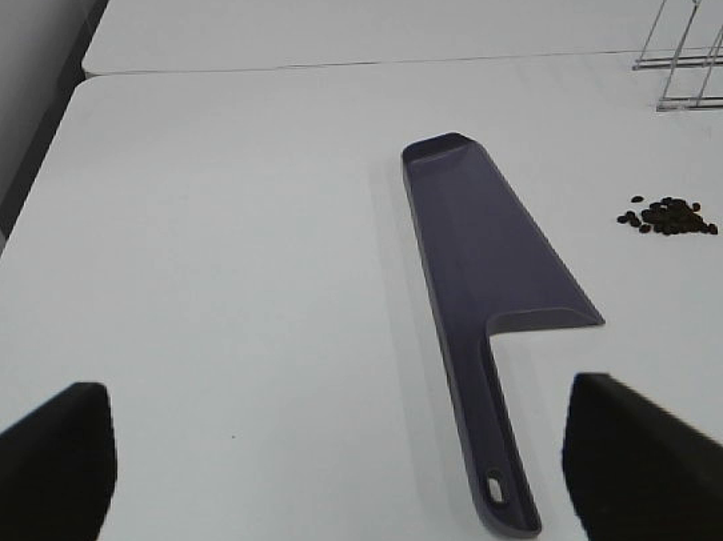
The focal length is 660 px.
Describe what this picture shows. A dark purple-grey dustpan-like scoop lies on a white table near a small pile of dark brown beans, with part of a metal wire rack in the top right corner and two dark gripper fingers at the bottom edges.
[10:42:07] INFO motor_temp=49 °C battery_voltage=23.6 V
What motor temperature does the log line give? 49 °C
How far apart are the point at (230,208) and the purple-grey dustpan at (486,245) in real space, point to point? 0.210 m.
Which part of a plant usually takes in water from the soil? The roots usually take in water from the soil.
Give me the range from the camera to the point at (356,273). 0.498 m.
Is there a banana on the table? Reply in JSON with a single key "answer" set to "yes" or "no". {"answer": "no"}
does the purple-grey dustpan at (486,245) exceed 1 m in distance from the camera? No.
